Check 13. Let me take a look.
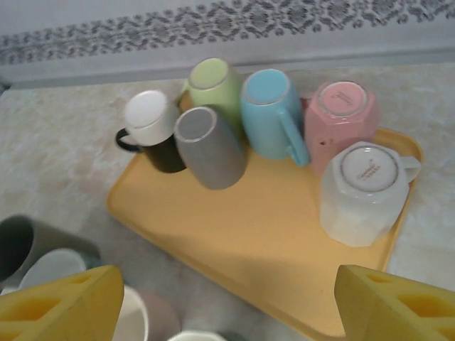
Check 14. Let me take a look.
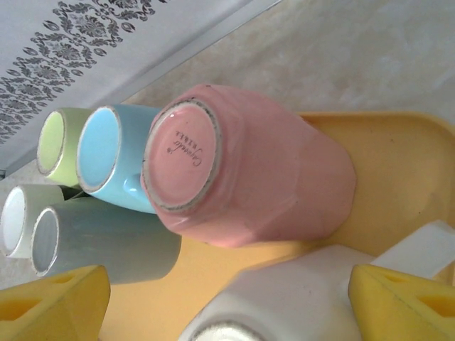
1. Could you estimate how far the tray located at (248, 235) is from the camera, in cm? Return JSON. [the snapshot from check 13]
{"value_cm": 35.5}
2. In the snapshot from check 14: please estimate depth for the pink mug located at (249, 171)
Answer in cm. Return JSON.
{"value_cm": 10.2}
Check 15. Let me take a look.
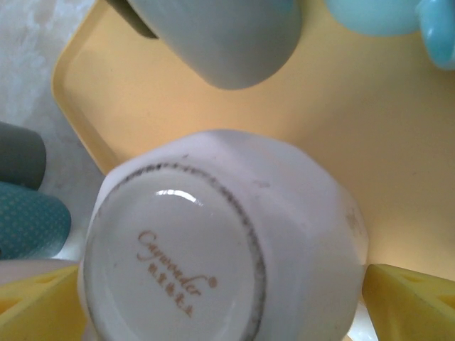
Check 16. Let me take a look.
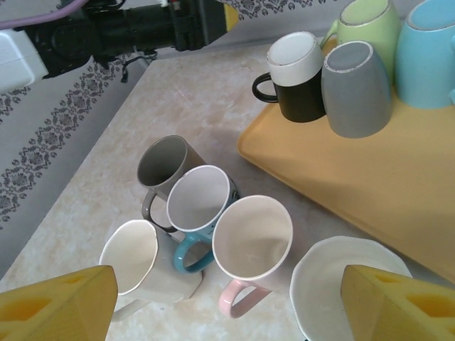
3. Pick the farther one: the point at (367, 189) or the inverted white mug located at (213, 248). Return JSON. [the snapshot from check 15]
{"value": "point at (367, 189)"}
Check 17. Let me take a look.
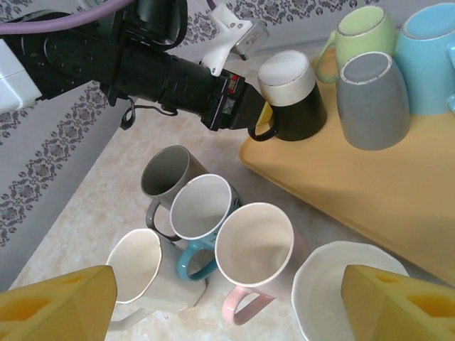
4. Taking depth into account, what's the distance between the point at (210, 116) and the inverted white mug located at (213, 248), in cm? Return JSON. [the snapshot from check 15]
{"value_cm": 14.2}
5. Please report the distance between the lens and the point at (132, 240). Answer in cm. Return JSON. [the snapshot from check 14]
{"value_cm": 22.6}
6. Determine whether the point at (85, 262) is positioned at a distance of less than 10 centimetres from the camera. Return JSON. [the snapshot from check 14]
{"value": false}
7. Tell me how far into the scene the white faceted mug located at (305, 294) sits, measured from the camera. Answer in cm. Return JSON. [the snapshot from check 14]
{"value_cm": 9.1}
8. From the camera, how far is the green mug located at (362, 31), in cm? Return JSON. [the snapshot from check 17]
{"value_cm": 33.5}
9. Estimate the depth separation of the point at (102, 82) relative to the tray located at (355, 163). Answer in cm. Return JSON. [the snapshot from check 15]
{"value_cm": 9.4}
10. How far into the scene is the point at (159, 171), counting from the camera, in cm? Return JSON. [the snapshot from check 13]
{"value_cm": 43.8}
